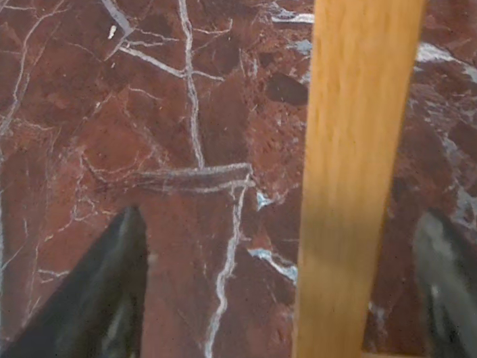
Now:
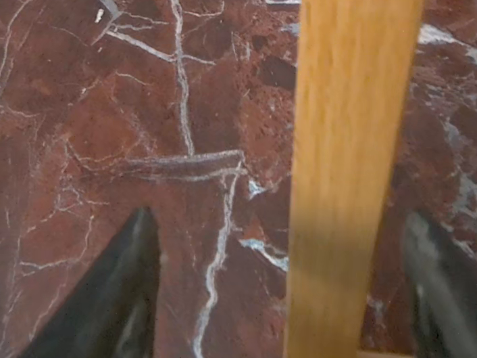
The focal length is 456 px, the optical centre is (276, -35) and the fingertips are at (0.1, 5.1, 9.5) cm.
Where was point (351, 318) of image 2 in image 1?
[356, 320]
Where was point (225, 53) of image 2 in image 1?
[233, 69]
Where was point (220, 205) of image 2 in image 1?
[229, 216]
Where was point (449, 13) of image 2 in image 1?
[448, 33]
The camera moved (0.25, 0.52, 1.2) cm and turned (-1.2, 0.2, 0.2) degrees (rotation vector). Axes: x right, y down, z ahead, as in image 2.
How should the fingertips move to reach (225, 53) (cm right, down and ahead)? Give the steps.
Match in image 1: (233, 69)
Lens distortion: small
Corrected for the turn = (233, 69) rotated by (1.2, -0.2, -0.2) degrees = (232, 59)
Parallax in x = 232 − 225 = 7 px, too small to triangulate
Depth by eye ≈ 24.2 cm
Right of the camera ≈ -2.7 cm
Down from the camera ≈ 4.3 cm
Offset = (right, down, depth) − fingertips = (-2.7, 4.3, 24.2) − (0.1, 5.1, 9.5) = (-2.8, -0.8, 14.7) cm
Would the fingertips close on that exact spot? no
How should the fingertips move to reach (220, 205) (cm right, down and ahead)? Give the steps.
Match in image 1: (229, 216)
Lens distortion: small
Corrected for the turn = (229, 216) rotated by (1.2, -0.2, -0.2) degrees = (229, 204)
Parallax in x = 229 − 220 = 9 px, too small to triangulate
Depth by eye ≈ 19.8 cm
Right of the camera ≈ -2.4 cm
Down from the camera ≈ 9.7 cm
Offset = (right, down, depth) − fingertips = (-2.4, 9.7, 19.8) − (0.1, 5.1, 9.5) = (-2.5, 4.6, 10.3) cm
Would the fingertips close on that exact spot? no
